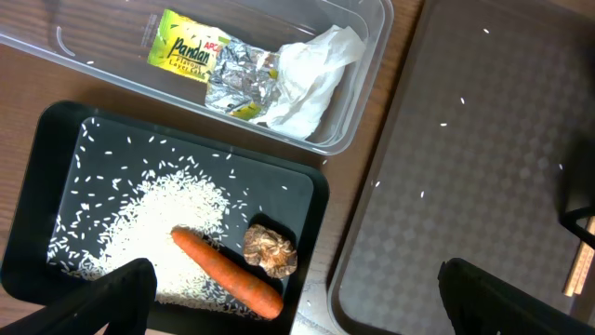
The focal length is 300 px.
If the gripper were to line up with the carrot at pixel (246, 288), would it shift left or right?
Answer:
left
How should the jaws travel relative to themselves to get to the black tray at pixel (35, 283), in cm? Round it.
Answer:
left by 26 cm, down by 16 cm and forward by 14 cm
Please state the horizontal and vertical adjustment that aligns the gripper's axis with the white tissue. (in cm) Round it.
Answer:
right by 1 cm and up by 4 cm
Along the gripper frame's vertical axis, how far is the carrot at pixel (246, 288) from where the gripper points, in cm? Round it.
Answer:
down by 17 cm
